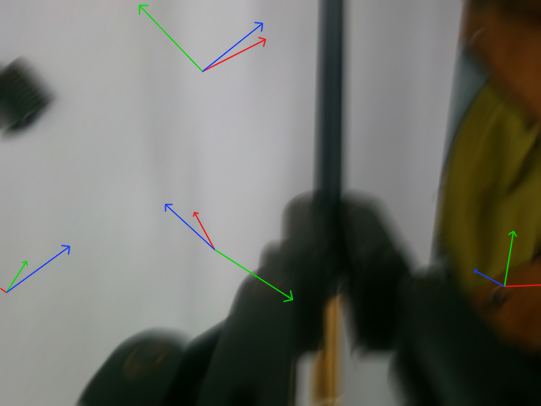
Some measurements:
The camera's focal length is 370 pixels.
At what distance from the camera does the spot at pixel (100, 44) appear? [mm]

180 millimetres

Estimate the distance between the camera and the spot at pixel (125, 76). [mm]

181 millimetres

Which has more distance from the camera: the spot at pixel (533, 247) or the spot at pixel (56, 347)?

the spot at pixel (533, 247)

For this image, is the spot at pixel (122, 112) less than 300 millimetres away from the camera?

yes

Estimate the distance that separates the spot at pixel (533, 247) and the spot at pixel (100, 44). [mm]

282 millimetres

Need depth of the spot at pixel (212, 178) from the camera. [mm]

185 millimetres

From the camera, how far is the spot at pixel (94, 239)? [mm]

179 millimetres

